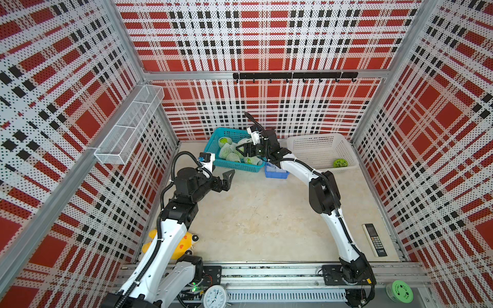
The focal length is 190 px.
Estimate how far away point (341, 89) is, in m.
0.999
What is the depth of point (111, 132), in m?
0.683
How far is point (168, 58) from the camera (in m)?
0.868
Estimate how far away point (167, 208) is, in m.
0.543
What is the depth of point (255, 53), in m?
0.854
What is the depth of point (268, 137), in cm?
78.3
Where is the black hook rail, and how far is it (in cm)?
(239, 75), 89.6 cm
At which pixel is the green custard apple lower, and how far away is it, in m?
(338, 163), 1.031 m
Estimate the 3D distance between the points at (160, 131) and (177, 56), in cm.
44.3
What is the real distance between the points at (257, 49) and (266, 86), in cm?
18.9
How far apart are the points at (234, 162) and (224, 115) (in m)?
0.315
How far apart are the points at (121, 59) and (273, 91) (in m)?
0.701
